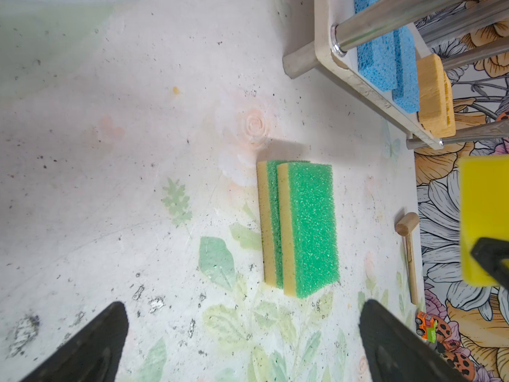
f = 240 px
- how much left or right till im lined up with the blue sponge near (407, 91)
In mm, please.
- right: 236 mm
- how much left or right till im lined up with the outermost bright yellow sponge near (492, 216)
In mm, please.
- right: 159 mm
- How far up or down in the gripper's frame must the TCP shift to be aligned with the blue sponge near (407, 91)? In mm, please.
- up: 39 mm
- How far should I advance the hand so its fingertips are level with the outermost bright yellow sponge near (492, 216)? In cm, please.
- roughly 6.3 cm
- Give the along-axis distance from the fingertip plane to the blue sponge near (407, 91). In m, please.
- roughly 0.296 m
